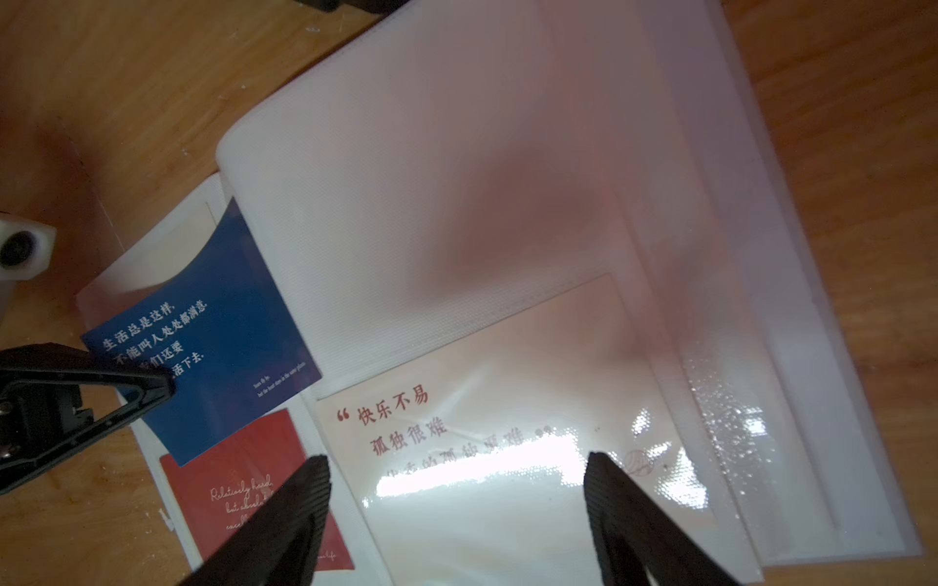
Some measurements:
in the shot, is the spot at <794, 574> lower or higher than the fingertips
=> lower
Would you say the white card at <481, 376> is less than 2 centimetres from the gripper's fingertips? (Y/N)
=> N
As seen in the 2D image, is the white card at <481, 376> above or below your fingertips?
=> above
